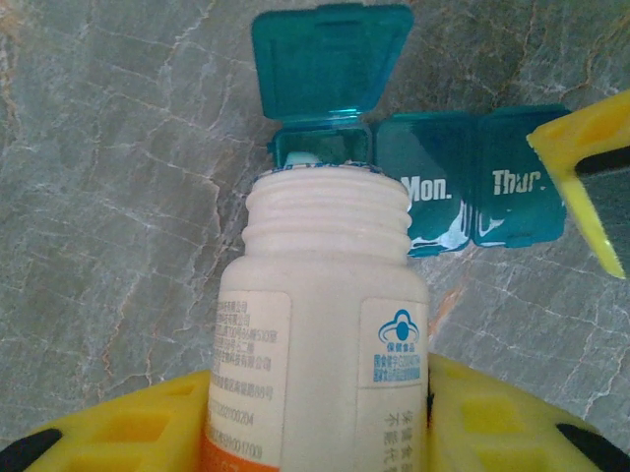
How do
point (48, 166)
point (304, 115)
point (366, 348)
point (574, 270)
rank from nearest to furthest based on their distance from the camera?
point (366, 348) → point (304, 115) → point (48, 166) → point (574, 270)

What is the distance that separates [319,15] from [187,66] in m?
0.065

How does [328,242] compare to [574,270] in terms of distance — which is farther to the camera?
[574,270]

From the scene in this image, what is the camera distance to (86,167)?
0.121 metres

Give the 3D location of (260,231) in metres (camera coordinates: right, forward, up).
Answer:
(-0.009, 0.072, 0.001)

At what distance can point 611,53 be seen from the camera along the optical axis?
4.91 inches

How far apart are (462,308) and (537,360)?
0.043 m

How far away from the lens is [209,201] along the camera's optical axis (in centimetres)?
12.7

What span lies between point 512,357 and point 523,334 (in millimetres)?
10

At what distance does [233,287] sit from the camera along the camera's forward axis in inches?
2.74

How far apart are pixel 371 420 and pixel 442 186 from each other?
70 millimetres

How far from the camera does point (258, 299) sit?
0.065 m

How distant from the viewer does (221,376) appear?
0.068 meters

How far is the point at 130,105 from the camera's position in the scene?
0.117m

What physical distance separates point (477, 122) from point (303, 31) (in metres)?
0.061

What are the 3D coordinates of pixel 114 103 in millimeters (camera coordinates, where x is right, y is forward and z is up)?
(-59, 117, 41)

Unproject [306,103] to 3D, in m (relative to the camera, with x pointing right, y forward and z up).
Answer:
(-0.001, 0.094, 0.032)

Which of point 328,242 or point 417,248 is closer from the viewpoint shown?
point 328,242

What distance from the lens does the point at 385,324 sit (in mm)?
65

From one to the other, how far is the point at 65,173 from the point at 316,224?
0.096m

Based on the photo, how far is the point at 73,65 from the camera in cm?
11.3

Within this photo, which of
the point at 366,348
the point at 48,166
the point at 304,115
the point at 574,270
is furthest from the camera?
the point at 574,270

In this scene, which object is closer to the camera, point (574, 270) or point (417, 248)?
point (417, 248)
